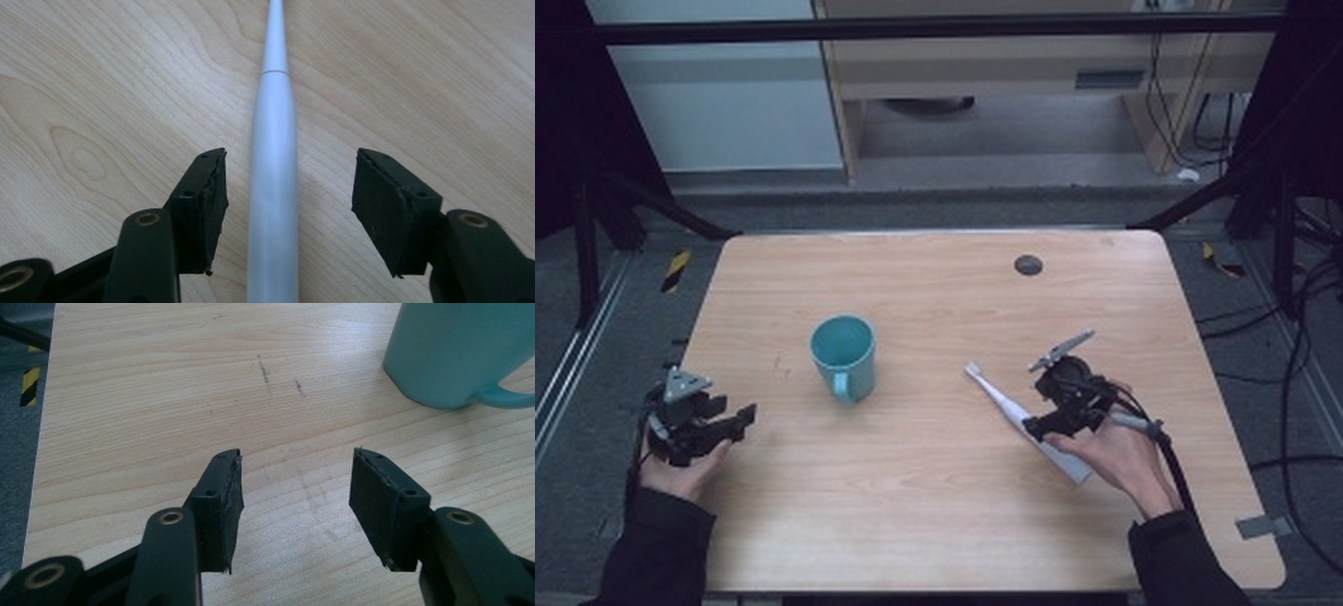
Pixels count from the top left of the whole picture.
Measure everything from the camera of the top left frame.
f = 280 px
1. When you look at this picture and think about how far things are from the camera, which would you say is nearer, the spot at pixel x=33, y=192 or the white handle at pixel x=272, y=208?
The white handle at pixel x=272, y=208
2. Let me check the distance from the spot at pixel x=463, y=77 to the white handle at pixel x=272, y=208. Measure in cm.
Approx. 14.3cm
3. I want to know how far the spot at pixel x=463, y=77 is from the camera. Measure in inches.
Approx. 6.6in
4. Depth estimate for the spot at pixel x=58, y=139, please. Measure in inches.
Approx. 6.3in
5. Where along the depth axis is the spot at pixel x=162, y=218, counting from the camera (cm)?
Approx. 6.8cm
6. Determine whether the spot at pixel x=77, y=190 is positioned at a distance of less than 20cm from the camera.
Yes
